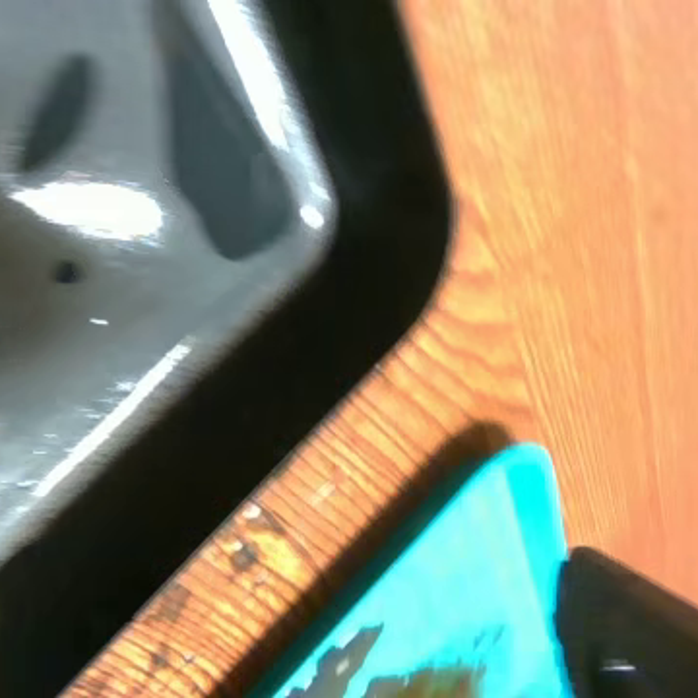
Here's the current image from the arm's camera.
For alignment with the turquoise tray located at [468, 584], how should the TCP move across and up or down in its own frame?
9.8 centimeters right / 17.3 centimeters down
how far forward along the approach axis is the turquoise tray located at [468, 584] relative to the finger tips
~16.3 centimeters
